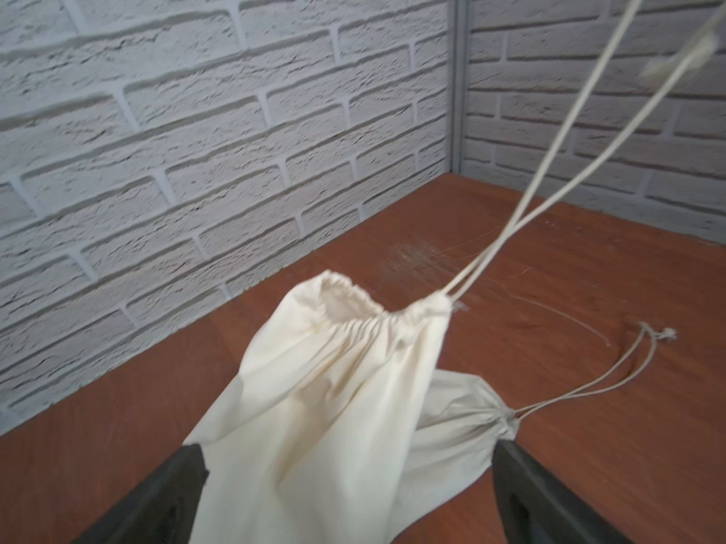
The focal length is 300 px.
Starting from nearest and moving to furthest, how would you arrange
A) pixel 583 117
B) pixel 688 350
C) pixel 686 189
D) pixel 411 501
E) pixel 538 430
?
1. pixel 411 501
2. pixel 538 430
3. pixel 688 350
4. pixel 686 189
5. pixel 583 117

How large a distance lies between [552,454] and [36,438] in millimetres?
591

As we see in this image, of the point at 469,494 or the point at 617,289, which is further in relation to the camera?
the point at 617,289

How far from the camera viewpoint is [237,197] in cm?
47.8

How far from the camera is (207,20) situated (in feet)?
1.241

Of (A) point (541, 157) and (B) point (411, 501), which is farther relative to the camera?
(A) point (541, 157)

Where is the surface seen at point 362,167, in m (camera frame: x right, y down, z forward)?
(-0.003, -0.189, 0.603)

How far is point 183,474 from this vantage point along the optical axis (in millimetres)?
77

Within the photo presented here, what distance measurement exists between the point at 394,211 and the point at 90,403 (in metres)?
0.566

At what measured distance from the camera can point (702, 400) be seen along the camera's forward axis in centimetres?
29.4

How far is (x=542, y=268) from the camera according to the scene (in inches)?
17.75

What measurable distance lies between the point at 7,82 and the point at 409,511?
0.543 metres

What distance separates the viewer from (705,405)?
0.291m

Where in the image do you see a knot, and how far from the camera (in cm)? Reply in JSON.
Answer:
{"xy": [663, 333], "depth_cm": 34.5}

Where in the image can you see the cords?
[542, 171]

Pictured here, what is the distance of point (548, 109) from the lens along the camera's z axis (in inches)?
22.67

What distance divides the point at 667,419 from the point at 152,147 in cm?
62.4

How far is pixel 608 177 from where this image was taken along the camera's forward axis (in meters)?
0.544

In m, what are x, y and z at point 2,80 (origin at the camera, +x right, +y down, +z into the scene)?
(-0.360, -0.181, 0.293)
